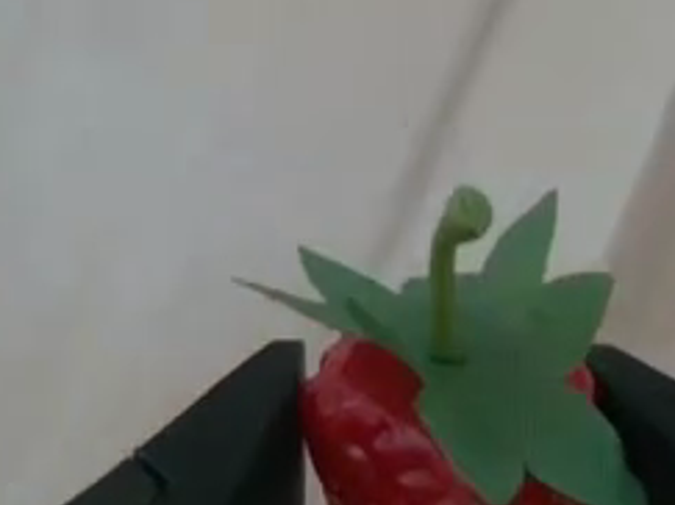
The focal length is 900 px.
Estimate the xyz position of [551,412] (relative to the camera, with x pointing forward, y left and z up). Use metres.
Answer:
(0.083, -0.020, -0.015)

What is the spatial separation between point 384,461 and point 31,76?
5.21 inches

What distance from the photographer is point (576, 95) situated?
0.195 meters

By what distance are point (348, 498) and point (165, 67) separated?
12.2 centimetres

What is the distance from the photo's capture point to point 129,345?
0.601ft

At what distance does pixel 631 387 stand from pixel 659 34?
13.0 centimetres

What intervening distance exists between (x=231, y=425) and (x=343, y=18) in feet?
0.422

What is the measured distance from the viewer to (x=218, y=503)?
6.7 centimetres

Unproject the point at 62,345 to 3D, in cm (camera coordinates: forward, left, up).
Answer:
(18.2, 5.5, -1.9)

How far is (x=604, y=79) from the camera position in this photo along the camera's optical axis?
0.196 metres

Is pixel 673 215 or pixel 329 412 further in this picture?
pixel 673 215

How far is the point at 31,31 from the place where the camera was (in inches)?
7.32

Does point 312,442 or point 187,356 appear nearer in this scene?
point 312,442

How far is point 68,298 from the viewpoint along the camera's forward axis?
18.3 centimetres

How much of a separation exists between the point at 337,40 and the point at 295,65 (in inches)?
0.41

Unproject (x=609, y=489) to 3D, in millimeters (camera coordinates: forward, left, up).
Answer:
(82, -25, -22)

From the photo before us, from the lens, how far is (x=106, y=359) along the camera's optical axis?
0.183 meters

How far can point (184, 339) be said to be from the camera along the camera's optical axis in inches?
7.26

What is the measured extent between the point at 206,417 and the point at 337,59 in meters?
0.122

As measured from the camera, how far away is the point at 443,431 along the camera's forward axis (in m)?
0.083

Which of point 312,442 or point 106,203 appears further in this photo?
point 106,203
